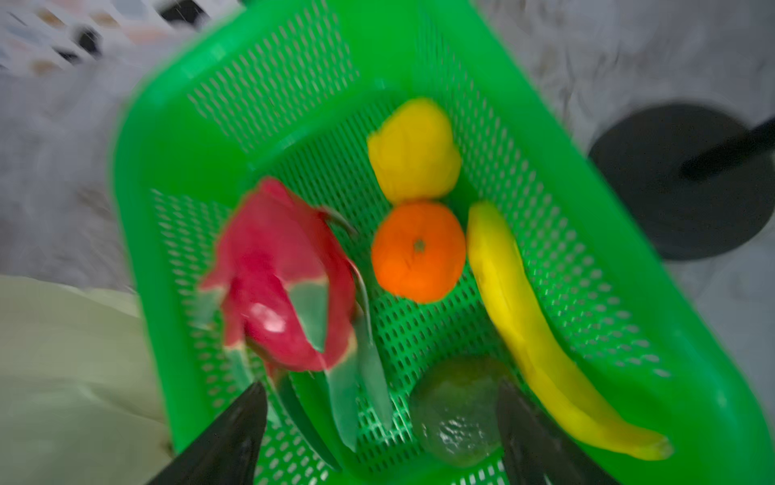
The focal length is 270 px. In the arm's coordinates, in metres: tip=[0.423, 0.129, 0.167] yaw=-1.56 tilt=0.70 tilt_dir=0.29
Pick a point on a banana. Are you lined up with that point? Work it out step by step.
Banana: at (574, 403)
Spot straight below the gripper: (416, 339)
Error right in the picture ≈ 0.096 m
Error up in the picture ≈ -0.026 m
Picture right, in the arm's axes = (cos(yaw), sin(yaw)) = (cos(-1.56), sin(-1.56)) = (0.011, -1.000)
Picture up, in the arm's axes = (-sin(yaw), cos(yaw)) = (1.000, 0.011)
Move = error right × picture right + error up × picture up = 0.096 × (0.011, -1.000) + (-0.026) × (1.000, 0.011) = (-0.025, -0.096) m
Goal = tip + move = (0.423, 0.129) + (-0.025, -0.096) = (0.398, 0.033) m
Distance to move = √((-0.025)² + (-0.096)²) = 0.099 m
Lined up (within 0.02 m)? 0.099 ≥ 0.02, so no
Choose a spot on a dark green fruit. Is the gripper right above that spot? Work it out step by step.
Dark green fruit: at (453, 398)
Spot straight below the gripper: (416, 339)
Error right in the picture ≈ 0.027 m
Error up in the picture ≈ -0.025 m
Picture right, in the arm's axes = (cos(yaw), sin(yaw)) = (cos(-1.56), sin(-1.56)) = (0.011, -1.000)
Picture up, in the arm's axes = (-sin(yaw), cos(yaw)) = (1.000, 0.011)
Move = error right × picture right + error up × picture up = 0.027 × (0.011, -1.000) + (-0.025) × (1.000, 0.011) = (-0.025, -0.027) m
Goal = tip + move = (0.423, 0.129) + (-0.025, -0.027) = (0.398, 0.102) m
Distance to move = √((-0.025)² + (-0.027)²) = 0.037 m
Lined up (within 0.02 m)? 0.037 ≥ 0.02, so no
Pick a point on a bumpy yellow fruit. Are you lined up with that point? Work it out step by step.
Bumpy yellow fruit: at (413, 150)
Spot straight below the gripper: (416, 339)
Error right in the picture ≈ 0.008 m
Error up in the picture ≈ 0.129 m
Picture right, in the arm's axes = (cos(yaw), sin(yaw)) = (cos(-1.56), sin(-1.56)) = (0.011, -1.000)
Picture up, in the arm's axes = (-sin(yaw), cos(yaw)) = (1.000, 0.011)
Move = error right × picture right + error up × picture up = 0.008 × (0.011, -1.000) + 0.129 × (1.000, 0.011) = (0.129, -0.007) m
Goal = tip + move = (0.423, 0.129) + (0.129, -0.007) = (0.552, 0.122) m
Distance to move = √(0.129² + (-0.007)²) = 0.129 m
Lined up (within 0.02 m)? 0.129 ≥ 0.02, so no
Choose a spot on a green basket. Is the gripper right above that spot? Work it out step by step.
Green basket: at (273, 100)
Spot straight below the gripper: (416, 339)
Error right in the picture ≈ -0.117 m
Error up in the picture ≈ 0.196 m
Picture right, in the arm's axes = (cos(yaw), sin(yaw)) = (cos(-1.56), sin(-1.56)) = (0.011, -1.000)
Picture up, in the arm's axes = (-sin(yaw), cos(yaw)) = (1.000, 0.011)
Move = error right × picture right + error up × picture up = -0.117 × (0.011, -1.000) + 0.196 × (1.000, 0.011) = (0.195, 0.119) m
Goal = tip + move = (0.423, 0.129) + (0.195, 0.119) = (0.618, 0.248) m
Distance to move = √(0.195² + 0.119²) = 0.228 m
Lined up (within 0.02 m)? 0.228 ≥ 0.02, so no
